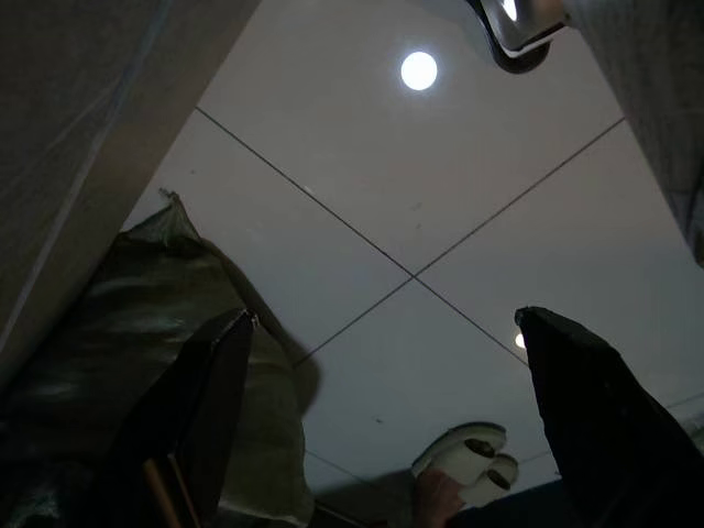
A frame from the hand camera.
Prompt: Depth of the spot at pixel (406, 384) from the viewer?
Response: The spot at pixel (406, 384) sits about 894 millimeters away.

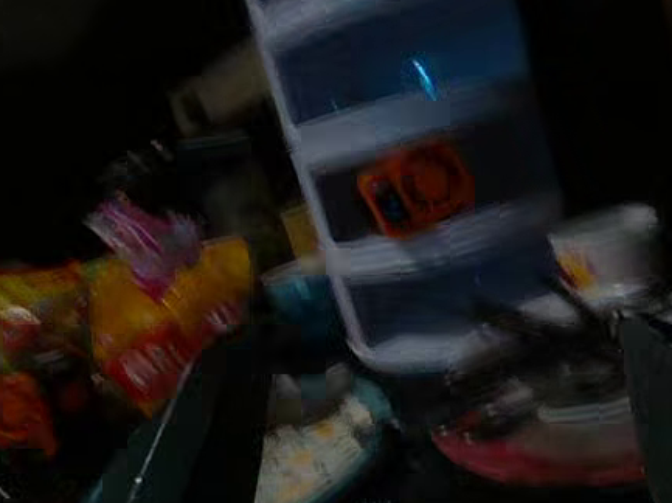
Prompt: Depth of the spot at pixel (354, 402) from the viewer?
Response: The spot at pixel (354, 402) sits about 488 millimeters away.

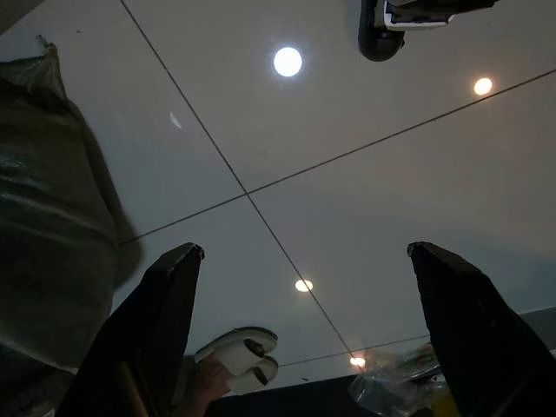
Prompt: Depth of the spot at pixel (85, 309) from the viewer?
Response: The spot at pixel (85, 309) sits about 601 millimeters away.

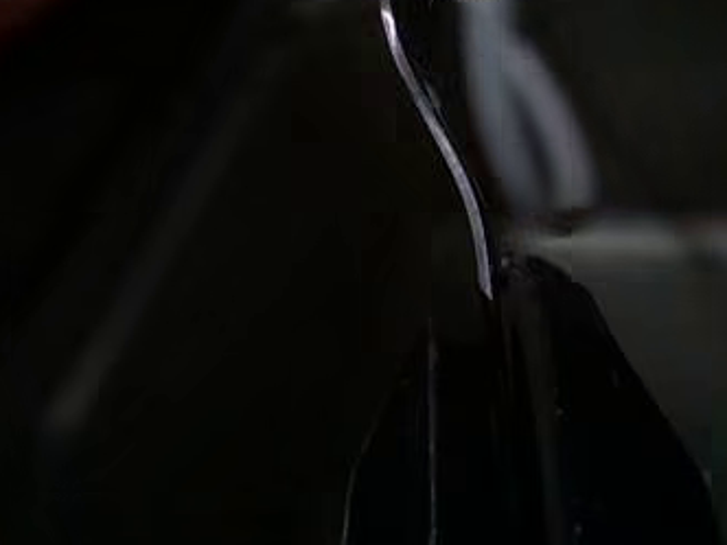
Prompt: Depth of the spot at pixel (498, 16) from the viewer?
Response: The spot at pixel (498, 16) sits about 304 millimeters away.

